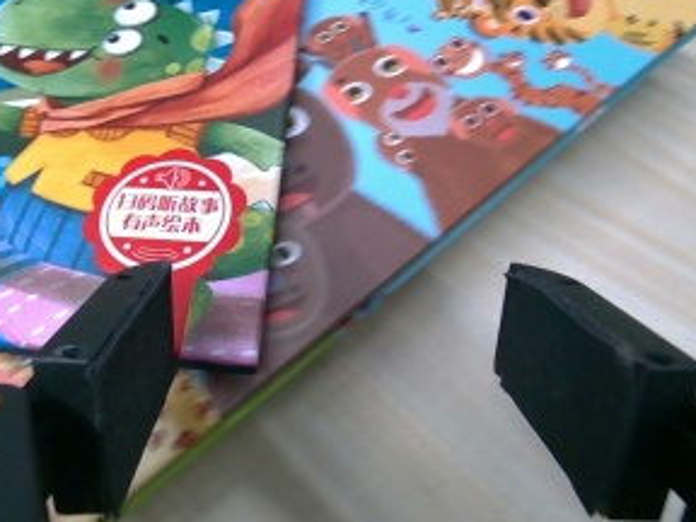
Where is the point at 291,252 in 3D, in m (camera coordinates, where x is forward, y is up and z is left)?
(0.121, 0.002, 0.013)

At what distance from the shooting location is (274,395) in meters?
0.14

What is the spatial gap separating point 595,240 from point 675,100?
0.234ft

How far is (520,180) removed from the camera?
14.5 centimetres

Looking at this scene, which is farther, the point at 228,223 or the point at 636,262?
the point at 636,262

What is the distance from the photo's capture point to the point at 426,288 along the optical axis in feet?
0.51

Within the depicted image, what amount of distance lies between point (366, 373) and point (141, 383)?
0.255 ft

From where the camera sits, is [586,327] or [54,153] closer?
[586,327]

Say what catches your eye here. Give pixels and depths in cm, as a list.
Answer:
- books [245, 329]: 9.6 cm

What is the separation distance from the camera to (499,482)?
5.13 inches

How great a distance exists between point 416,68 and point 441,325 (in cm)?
7.4

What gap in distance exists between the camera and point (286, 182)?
0.13m

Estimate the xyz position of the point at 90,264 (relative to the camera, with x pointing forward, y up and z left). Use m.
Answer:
(0.101, -0.001, 0.052)

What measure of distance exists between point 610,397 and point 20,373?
9.6 centimetres

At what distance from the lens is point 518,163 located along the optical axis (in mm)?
140

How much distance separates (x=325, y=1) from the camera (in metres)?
0.17

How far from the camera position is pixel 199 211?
11.0cm

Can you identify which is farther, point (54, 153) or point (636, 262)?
point (636, 262)
